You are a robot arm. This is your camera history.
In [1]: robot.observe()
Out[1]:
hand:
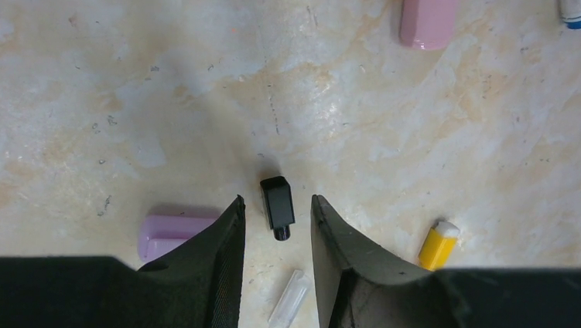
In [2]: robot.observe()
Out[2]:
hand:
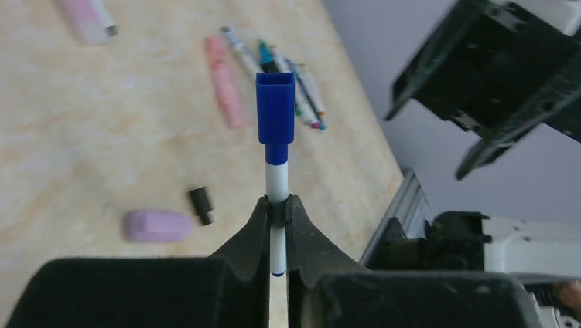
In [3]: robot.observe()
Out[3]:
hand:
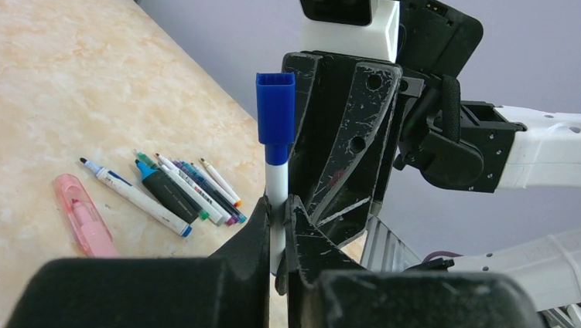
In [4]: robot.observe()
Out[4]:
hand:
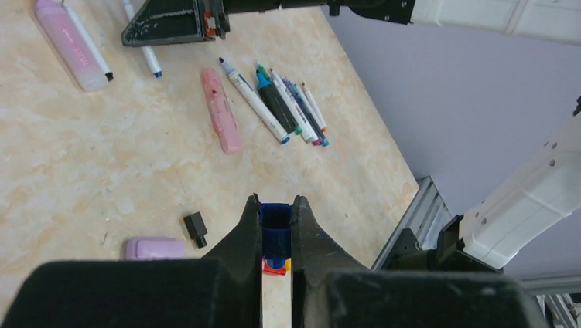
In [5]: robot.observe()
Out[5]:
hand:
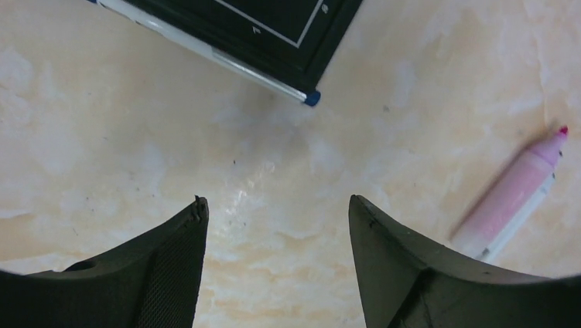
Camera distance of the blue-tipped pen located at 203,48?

133mm

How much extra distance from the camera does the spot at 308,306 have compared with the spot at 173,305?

132mm

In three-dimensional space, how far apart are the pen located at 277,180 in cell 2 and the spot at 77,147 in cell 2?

180mm

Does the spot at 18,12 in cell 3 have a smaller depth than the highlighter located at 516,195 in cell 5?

No

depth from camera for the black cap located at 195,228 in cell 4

312mm

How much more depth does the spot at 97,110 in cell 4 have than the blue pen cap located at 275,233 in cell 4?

175mm

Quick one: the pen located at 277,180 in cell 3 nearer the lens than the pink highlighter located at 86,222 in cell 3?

Yes

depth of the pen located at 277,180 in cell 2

133mm

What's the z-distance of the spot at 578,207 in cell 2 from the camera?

662mm

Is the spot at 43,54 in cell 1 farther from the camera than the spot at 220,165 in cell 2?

No

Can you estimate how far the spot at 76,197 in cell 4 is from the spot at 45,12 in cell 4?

168mm

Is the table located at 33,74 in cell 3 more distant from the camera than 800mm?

No

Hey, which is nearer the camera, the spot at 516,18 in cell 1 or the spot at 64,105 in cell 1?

The spot at 64,105 in cell 1

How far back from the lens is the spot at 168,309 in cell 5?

91mm

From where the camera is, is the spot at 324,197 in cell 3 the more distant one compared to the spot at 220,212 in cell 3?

No

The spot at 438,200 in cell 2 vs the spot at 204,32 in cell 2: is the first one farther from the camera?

Yes

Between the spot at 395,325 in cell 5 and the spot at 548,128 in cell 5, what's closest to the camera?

The spot at 395,325 in cell 5

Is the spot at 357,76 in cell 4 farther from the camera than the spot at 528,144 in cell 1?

Yes

